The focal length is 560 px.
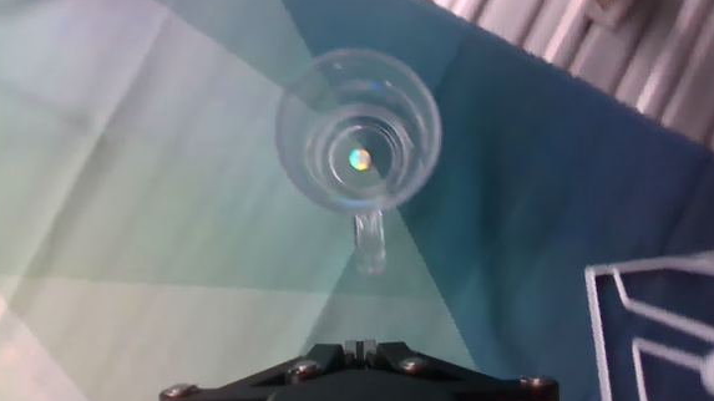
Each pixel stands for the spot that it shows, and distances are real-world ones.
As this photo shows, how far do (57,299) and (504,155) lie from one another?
1.175 feet

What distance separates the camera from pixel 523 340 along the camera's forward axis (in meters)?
0.424

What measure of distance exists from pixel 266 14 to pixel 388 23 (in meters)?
0.096

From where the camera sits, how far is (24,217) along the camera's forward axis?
44.1 centimetres

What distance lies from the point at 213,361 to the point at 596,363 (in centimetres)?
28.8

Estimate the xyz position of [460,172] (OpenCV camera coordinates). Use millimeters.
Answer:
(80, -22, 431)

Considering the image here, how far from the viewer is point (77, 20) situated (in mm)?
449

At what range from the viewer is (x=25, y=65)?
0.449 meters

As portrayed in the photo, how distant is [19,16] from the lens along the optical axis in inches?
17.76

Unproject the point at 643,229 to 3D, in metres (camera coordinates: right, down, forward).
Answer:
(0.217, 0.022, 0.424)

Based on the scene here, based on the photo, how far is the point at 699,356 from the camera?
41.8 cm

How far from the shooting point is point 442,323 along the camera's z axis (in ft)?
1.401

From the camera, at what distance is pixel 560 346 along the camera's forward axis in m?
0.423

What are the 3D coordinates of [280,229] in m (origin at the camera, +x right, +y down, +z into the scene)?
(-0.058, 0.023, 0.434)

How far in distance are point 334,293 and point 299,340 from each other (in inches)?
1.74

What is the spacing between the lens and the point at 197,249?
17.16 inches

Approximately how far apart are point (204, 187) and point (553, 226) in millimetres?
269

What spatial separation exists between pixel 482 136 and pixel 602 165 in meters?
0.093
